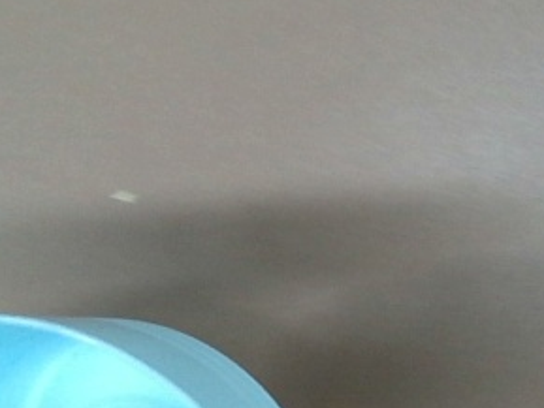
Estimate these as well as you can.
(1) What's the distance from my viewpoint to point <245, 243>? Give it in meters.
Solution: 0.265 m
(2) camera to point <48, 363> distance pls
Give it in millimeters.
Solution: 191 mm
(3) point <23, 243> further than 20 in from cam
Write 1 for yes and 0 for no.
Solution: 0
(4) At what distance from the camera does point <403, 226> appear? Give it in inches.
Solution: 10.0 in
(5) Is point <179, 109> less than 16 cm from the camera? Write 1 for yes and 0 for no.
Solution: 0
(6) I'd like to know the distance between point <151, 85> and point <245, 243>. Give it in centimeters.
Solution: 6.5 cm
